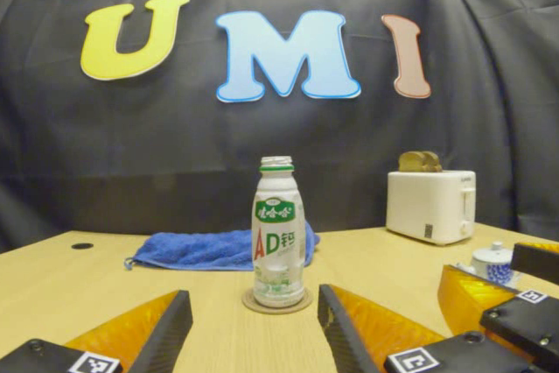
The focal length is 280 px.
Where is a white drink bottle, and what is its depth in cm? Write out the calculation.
Pixel: (276, 236)
Endpoints: (252, 232), (304, 232)
Size in pixels = 304 - 252 = 52 px
Real size ~ 6.3 cm
Distance from the camera = focal length * real size / size in pixels = 280 * 6.3 / 52 = 33.9 cm
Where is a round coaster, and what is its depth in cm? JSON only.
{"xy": [278, 310], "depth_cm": 31.8}
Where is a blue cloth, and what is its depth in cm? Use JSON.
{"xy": [199, 250], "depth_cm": 51.3}
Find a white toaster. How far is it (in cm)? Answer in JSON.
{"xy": [431, 205], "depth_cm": 49.0}
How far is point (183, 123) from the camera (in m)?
0.678
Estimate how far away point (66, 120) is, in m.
0.690
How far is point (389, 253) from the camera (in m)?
0.484
